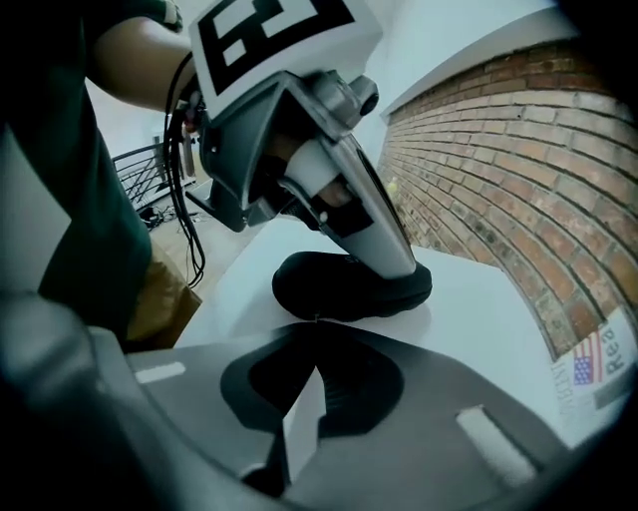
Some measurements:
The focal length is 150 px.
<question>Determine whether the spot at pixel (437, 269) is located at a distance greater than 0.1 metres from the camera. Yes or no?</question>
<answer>Yes.</answer>
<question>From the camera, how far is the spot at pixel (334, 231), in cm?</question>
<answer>9.8</answer>
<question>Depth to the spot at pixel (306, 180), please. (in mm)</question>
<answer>85</answer>
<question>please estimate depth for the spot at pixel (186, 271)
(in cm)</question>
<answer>113.3</answer>
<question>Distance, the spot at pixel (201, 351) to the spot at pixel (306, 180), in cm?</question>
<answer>15.8</answer>
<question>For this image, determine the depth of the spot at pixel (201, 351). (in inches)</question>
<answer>3.7</answer>
